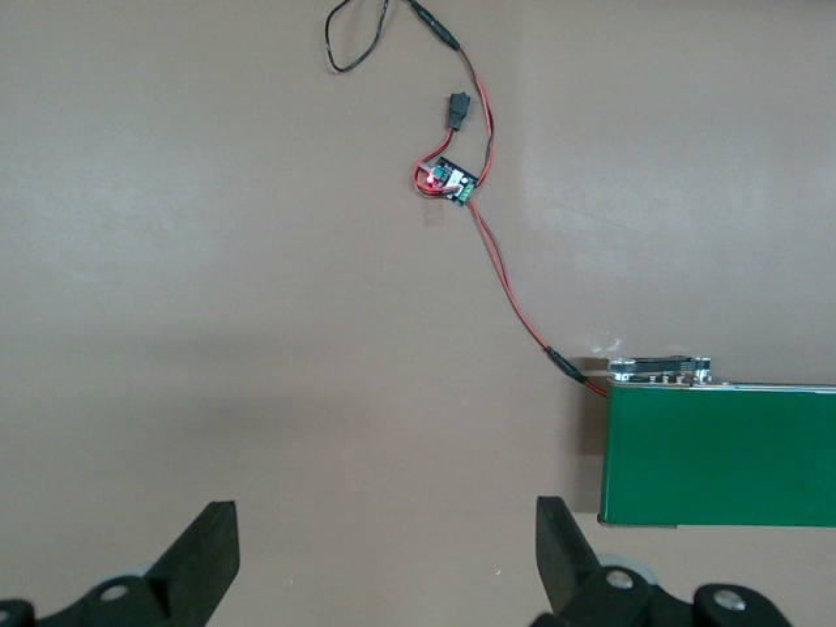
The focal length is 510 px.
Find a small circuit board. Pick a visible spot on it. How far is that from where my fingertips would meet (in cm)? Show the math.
Where the fingertips would meet: pixel (390, 510), depth ~ 16.4 cm
Small circuit board: pixel (448, 175), depth ~ 55.2 cm
Forward = object depth - fingertip depth = 55.2 - 16.4 = 38.8 cm
Right of the fingertips ~ 3.9 cm
Down from the fingertips ~ -21.9 cm
Distance = sqrt(forward**2 + right**2 + down**2) = sqrt(38.8**2 + 3.9**2 + (-21.9)**2) = 44.7 cm
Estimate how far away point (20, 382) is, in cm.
57.8
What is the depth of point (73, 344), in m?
0.57
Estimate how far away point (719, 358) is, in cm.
59.0
